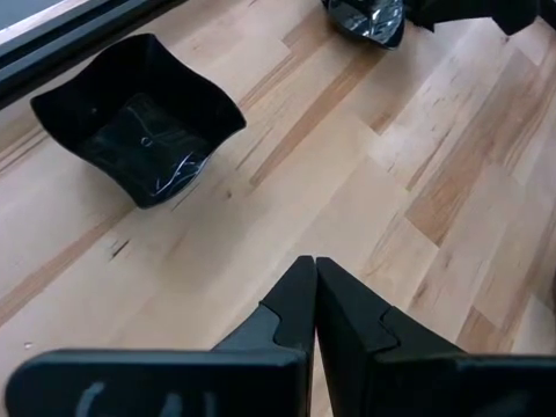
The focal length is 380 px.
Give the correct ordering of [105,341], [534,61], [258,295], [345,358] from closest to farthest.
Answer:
[345,358] → [105,341] → [258,295] → [534,61]

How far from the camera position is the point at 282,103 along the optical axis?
286 mm

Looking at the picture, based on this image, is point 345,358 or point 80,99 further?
point 80,99

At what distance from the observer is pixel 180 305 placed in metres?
0.21

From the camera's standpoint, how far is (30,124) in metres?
0.22

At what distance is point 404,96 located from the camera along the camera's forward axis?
0.33 metres

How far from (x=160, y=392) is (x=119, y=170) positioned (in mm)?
204

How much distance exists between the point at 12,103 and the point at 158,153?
0.286 ft

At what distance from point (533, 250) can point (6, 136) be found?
1.307ft

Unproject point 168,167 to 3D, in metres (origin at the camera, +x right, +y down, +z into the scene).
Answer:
(-0.069, -0.026, 0.239)

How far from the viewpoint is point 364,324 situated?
0.218 feet

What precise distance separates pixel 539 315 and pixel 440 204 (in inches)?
4.73

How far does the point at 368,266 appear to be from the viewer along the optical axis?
10.33 inches

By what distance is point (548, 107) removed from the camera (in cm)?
39.7

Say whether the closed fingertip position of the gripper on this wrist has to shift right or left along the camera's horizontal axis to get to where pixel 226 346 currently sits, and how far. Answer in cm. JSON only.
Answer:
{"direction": "left", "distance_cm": 2.1}

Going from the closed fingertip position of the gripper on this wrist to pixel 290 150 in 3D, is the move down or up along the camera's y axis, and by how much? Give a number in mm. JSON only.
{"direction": "up", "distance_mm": 63}

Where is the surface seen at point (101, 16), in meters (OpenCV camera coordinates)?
(-0.115, -0.124, 0.245)

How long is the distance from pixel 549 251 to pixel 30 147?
15.93 inches

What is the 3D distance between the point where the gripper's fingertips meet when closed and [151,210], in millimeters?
150

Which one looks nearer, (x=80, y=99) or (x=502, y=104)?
(x=80, y=99)

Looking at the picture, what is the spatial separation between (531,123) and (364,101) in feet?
0.65

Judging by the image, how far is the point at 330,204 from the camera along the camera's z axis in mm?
270

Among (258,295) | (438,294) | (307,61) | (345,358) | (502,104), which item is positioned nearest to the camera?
(345,358)

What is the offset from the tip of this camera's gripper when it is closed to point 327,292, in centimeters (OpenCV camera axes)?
(-0.1, -0.1, -2.4)

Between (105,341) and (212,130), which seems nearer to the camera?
(105,341)

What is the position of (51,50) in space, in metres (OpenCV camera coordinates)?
(-0.134, -0.094, 0.224)

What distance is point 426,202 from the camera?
299 mm
